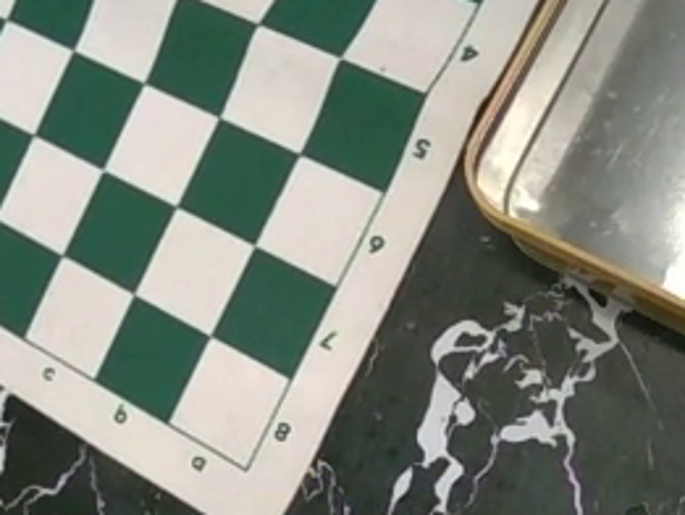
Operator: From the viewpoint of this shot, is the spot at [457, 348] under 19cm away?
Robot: Nope
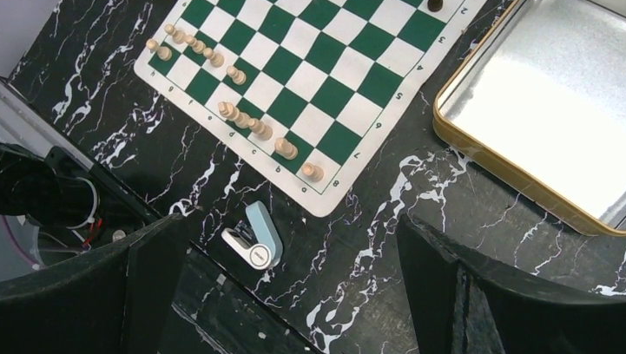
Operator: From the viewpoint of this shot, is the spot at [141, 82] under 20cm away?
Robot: Nope
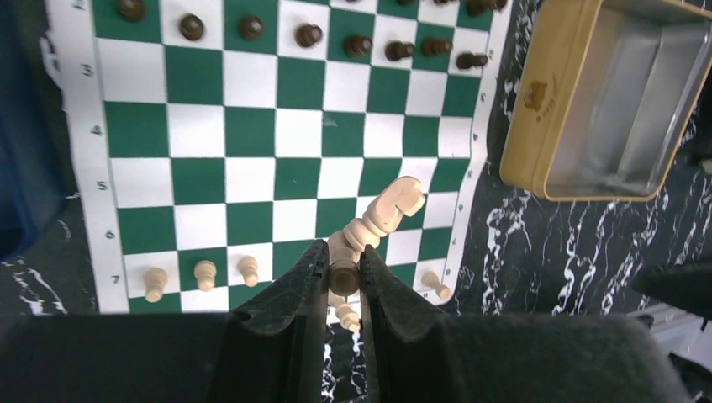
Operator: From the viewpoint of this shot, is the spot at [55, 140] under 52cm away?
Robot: Yep
